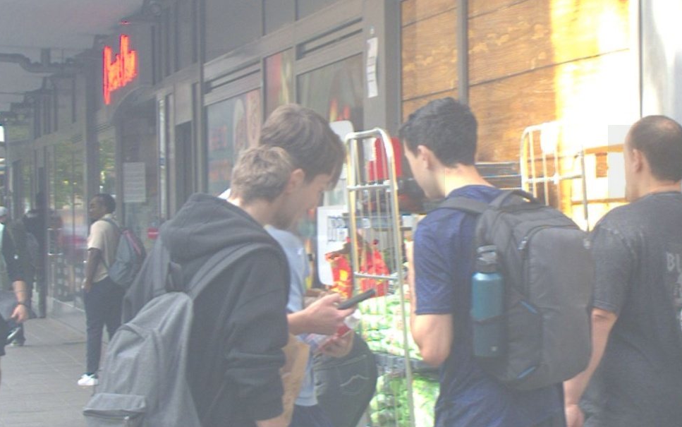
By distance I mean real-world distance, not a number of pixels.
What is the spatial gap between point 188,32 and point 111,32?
4.17 meters

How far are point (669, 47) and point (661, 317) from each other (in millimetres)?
1987

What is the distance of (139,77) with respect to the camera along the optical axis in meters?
24.0

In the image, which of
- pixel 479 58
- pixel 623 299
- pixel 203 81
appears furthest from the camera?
pixel 203 81

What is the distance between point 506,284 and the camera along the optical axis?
19.9ft

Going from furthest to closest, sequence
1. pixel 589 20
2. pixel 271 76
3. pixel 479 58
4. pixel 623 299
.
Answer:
pixel 271 76 > pixel 479 58 > pixel 589 20 > pixel 623 299

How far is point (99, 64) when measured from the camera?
2804 centimetres

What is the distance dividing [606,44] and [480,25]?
5.51ft

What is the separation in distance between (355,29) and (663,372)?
290 inches

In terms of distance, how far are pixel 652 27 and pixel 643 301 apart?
7.43 ft

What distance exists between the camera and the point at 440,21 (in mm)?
11728

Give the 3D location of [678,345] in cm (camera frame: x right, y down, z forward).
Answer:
(92, 36, 669)

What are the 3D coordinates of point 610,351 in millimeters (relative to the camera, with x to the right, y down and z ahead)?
(672, 341, 6076)

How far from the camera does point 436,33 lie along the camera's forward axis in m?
12.0

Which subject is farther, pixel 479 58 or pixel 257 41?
pixel 257 41

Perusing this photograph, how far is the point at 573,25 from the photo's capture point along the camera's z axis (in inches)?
380

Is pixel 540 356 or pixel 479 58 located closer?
pixel 540 356

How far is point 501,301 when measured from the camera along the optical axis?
235 inches

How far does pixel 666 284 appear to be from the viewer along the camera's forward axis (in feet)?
21.9

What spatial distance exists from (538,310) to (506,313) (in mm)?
79

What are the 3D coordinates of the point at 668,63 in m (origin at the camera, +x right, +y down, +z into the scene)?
(1.13, -0.52, 8.48)

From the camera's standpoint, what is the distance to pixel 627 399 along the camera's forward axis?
267 inches

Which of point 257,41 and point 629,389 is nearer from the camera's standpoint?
point 629,389
